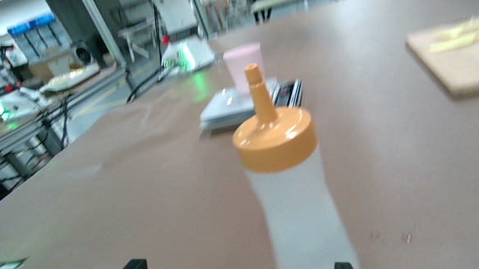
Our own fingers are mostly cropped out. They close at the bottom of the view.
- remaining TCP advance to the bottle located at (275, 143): 1 inch.
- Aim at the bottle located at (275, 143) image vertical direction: Up.
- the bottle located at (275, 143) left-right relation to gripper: Right.
